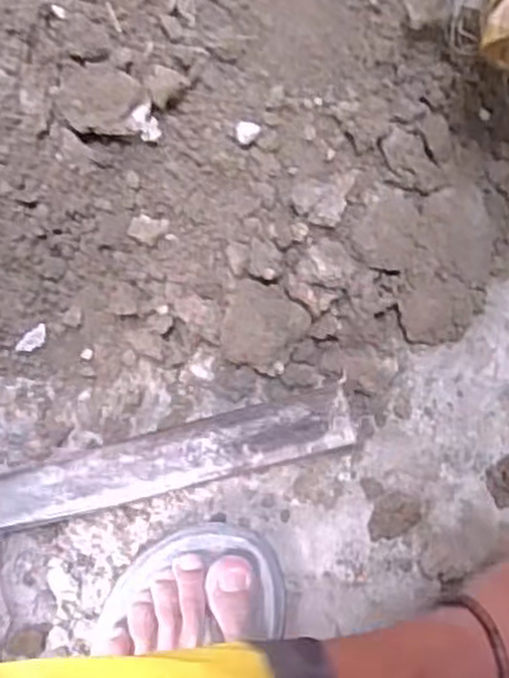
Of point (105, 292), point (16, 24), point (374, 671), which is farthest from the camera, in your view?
point (105, 292)

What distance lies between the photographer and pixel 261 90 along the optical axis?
50.2 cm

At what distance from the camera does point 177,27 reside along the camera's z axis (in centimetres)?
49.1

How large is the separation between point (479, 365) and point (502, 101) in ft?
0.536

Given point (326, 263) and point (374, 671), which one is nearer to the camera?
point (374, 671)

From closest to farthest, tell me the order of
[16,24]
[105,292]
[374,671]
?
[374,671] < [16,24] < [105,292]

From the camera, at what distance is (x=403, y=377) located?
1.622 feet

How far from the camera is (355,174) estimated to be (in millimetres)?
488

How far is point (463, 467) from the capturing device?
1.612ft

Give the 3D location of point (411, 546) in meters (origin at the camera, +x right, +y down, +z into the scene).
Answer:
(0.103, 0.136, 0.493)

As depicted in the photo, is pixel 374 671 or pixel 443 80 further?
pixel 443 80

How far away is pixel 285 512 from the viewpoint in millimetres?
504

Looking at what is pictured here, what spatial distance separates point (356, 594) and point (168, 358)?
19.6 centimetres

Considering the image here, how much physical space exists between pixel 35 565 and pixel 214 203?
26.3cm

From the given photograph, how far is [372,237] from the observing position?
0.463m

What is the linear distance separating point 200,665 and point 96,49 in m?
0.352

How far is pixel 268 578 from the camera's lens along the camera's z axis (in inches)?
19.08

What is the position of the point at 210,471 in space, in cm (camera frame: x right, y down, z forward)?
(-2.7, 8.4, 48.8)

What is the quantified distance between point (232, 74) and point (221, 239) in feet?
0.332

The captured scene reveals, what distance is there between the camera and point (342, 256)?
0.466m

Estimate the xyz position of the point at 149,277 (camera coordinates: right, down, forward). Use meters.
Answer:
(-0.063, -0.037, 0.493)

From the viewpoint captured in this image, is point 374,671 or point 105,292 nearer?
point 374,671

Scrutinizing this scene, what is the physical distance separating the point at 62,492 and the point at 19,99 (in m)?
0.232
